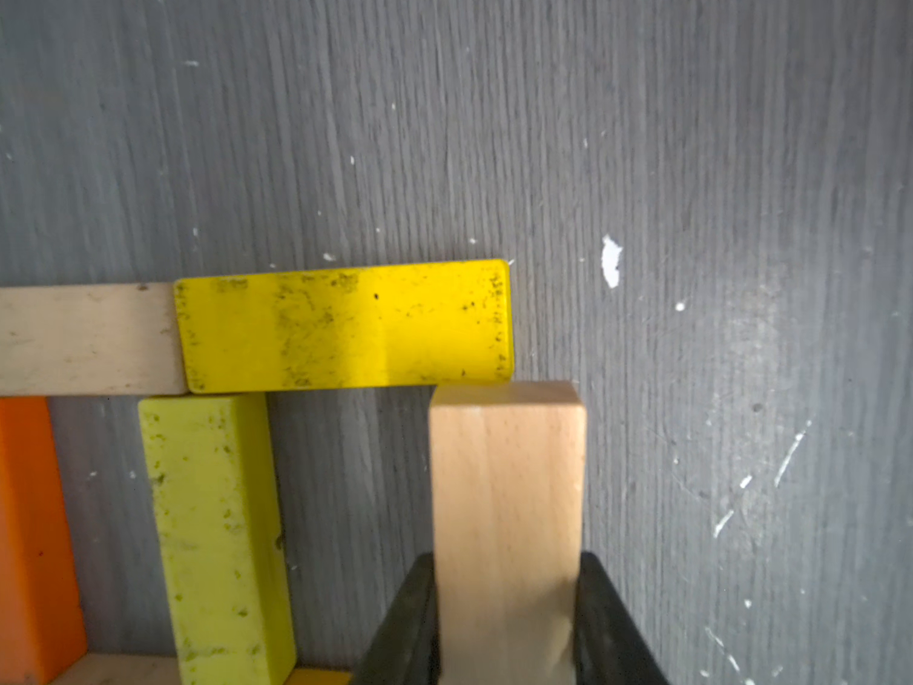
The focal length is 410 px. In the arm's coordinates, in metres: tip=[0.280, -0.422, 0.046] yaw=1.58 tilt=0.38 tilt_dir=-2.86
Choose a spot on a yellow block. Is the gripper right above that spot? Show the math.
Yellow block: at (398, 324)
Going straight down, the gripper lands at: (500, 579)
Gap right in the picture ≈ -0.027 m
Gap up in the picture ≈ 0.055 m
Picture right, in the arm's axes = (cos(yaw), sin(yaw)) = (cos(1.58), sin(1.58)) = (-0.009, 1.000)
Picture up, in the arm's axes = (-sin(yaw), cos(yaw)) = (-1.000, -0.009)
Move = gap right · picture right + gap up · picture up = -0.027 · (-0.009, 1.000) + 0.055 · (-1.000, -0.009) = (-0.055, -0.027) m
New position = tip + move = (0.280, -0.422) + (-0.055, -0.027) = (0.225, -0.449) m
Length of the move = √((-0.055)² + (-0.027)²) = 0.061 m
Lined up (within 0.02 m)? 0.061 ≥ 0.02, so no
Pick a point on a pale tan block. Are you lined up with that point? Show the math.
Pale tan block: at (71, 339)
Going straight down, the gripper lands at: (500, 579)
Gap right in the picture ≈ -0.122 m
Gap up in the picture ≈ 0.051 m
Picture right, in the arm's axes = (cos(yaw), sin(yaw)) = (cos(1.58), sin(1.58)) = (-0.009, 1.000)
Picture up, in the arm's axes = (-sin(yaw), cos(yaw)) = (-1.000, -0.009)
Move = gap right · picture right + gap up · picture up = -0.122 · (-0.009, 1.000) + 0.051 · (-1.000, -0.009) = (-0.050, -0.122) m
New position = tip + move = (0.280, -0.422) + (-0.050, -0.122) = (0.230, -0.544) m
Length of the move = √((-0.050)² + (-0.122)²) = 0.132 m
Lined up (within 0.02 m)? 0.132 ≥ 0.02, so no
